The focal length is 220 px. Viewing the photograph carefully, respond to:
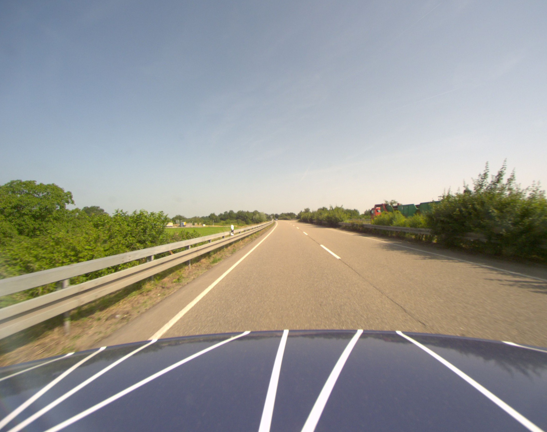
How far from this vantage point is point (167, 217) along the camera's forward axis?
37.6ft

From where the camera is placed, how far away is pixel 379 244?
12.0m

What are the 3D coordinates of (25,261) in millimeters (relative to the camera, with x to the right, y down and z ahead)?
(-6818, 1261, 6477)

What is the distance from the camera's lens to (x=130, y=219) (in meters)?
10.9

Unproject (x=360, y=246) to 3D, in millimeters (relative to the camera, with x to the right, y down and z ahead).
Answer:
(4768, 1653, 11621)

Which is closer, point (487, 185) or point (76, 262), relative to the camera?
point (76, 262)

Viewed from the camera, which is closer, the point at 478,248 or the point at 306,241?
the point at 478,248

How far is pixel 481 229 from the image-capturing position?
23.8 ft

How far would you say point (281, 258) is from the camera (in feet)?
29.5

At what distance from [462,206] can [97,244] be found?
13.3 m

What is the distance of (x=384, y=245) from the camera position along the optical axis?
458 inches

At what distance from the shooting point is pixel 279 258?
916 cm

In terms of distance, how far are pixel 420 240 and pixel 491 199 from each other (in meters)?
4.68

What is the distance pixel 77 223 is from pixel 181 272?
238 feet

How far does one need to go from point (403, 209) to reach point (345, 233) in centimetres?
1230

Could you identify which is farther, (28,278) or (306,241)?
(306,241)

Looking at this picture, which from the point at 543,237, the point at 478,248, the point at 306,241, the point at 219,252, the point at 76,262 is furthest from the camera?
the point at 306,241

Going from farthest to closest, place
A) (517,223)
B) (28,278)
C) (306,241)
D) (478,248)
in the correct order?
1. (306,241)
2. (478,248)
3. (28,278)
4. (517,223)

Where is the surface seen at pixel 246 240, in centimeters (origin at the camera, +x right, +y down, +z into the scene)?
(-200, 192, 1695)

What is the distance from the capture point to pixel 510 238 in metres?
5.91

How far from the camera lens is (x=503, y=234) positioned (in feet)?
21.0

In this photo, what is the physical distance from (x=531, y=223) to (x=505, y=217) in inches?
44.1

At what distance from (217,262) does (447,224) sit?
9580 millimetres
